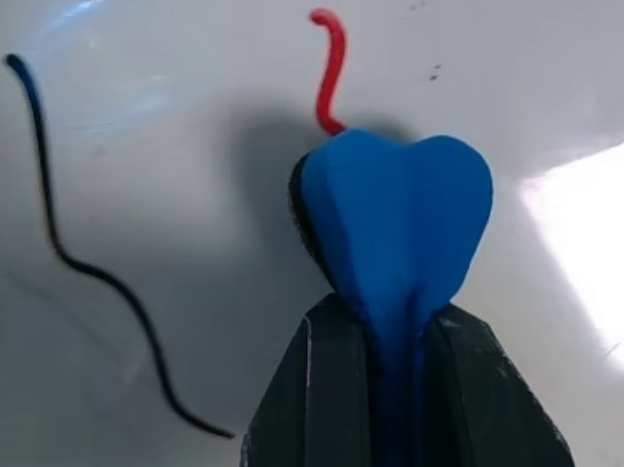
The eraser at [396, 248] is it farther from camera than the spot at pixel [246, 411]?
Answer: no
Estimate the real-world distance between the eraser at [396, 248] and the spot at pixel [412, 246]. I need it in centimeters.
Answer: That's roughly 0.3 cm.
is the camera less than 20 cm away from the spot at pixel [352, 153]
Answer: yes
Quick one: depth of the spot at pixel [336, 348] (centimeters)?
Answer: Approximately 9.6 cm.
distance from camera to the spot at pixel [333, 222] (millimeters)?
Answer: The spot at pixel [333, 222] sits about 109 mm away.
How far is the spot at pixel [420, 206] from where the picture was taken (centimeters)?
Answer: It's about 11.2 cm away.
